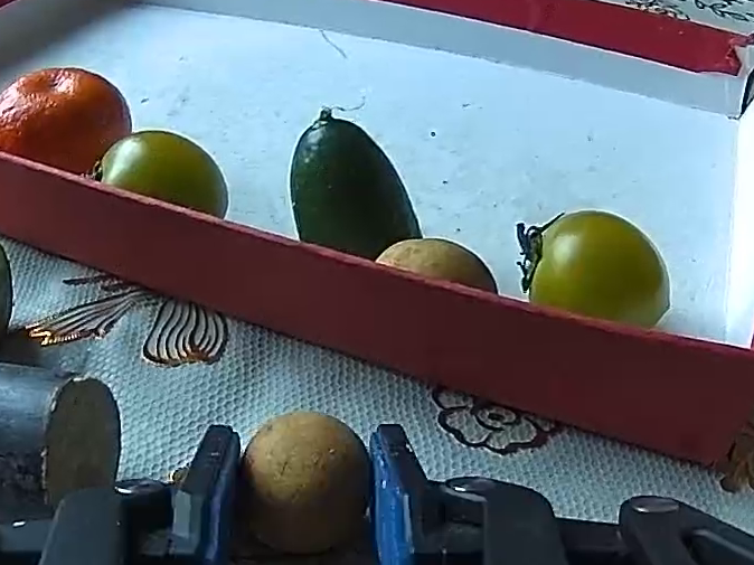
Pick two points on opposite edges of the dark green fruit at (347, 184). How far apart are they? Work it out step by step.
True size ≈ 2.7 cm
Opposite edges: (293, 211), (391, 164)
Size in the image = √((391 − 293)² + (211 − 164)²) = 109 px
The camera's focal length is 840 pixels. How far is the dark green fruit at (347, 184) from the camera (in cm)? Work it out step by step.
Depth = focal length × true size ÷ size in the image = 840 × 2.7 ÷ 109 = 20.8 cm
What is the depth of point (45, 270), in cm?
22.8
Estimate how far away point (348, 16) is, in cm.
35.0
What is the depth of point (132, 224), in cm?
20.3
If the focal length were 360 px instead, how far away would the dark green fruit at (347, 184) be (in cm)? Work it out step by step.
Depth = focal length × true size ÷ size in the image = 360 × 2.7 ÷ 109 = 8.9 cm
